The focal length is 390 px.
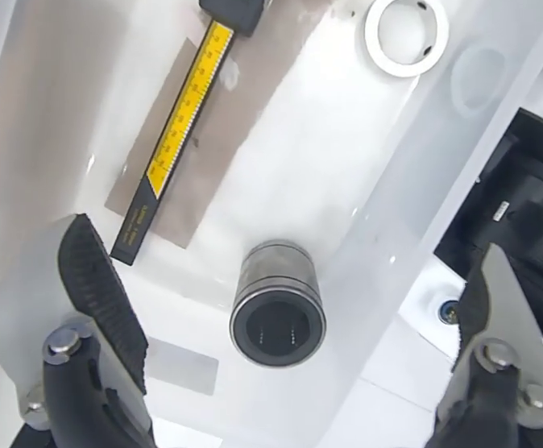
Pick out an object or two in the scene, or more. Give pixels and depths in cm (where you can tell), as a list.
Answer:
- clear plastic bin (524, 69)
- dark metal cylindrical sleeve (279, 304): 20.1 cm
- white ring (379, 43)

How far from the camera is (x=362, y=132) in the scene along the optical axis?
244 mm

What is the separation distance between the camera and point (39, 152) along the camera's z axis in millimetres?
203

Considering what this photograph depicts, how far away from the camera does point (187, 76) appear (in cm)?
22.9

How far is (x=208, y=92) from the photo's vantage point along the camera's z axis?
0.232 m

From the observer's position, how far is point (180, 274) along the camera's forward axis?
0.893ft

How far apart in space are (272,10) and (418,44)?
8.9cm

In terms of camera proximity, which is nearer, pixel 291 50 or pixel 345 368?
pixel 345 368

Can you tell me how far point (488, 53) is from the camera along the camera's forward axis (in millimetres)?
192

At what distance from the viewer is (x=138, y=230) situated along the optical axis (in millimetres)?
255

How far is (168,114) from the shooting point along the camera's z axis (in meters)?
0.242

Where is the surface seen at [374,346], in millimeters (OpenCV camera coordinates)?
(48, 57, 176)

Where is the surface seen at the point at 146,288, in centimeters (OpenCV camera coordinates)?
(-8.7, 4.5, 27.5)

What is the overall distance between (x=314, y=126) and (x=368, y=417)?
1176 millimetres

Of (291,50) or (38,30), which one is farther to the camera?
(291,50)

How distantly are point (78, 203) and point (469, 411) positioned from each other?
252 millimetres

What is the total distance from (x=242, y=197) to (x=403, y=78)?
0.127 m

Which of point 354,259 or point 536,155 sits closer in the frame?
point 354,259
